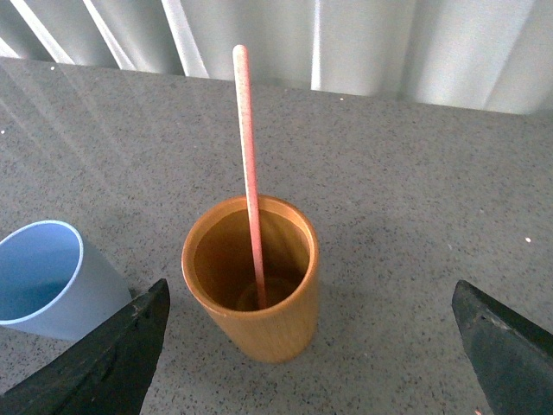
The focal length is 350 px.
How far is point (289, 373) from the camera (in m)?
0.284
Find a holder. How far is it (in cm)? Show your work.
Location: (259, 333)
Edge pixels: (184, 277), (318, 279)
Size in pixels = √((318 - 184)² + (279 - 277)²) = 134 px
True size ≈ 7.7 cm
Distance from the camera = focal length × true size / size in pixels = 350 × 7.7 / 134 = 20.1 cm
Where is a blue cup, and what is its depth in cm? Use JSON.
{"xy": [48, 285], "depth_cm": 29.7}
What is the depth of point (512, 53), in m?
0.362
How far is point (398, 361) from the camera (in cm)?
28.0
